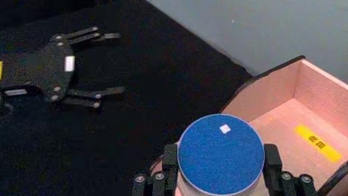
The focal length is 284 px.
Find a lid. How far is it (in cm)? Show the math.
Location: (220, 153)
Opposite edges: (177, 155), (264, 155)
Apparent span = 264 - 177 = 87 px
True span: about 4.6 cm
Depth = focal length * true span / apparent span = 284 * 4.6 / 87 = 15.0 cm
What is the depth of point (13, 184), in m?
0.344
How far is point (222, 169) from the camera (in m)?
0.147
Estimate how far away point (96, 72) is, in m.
0.525
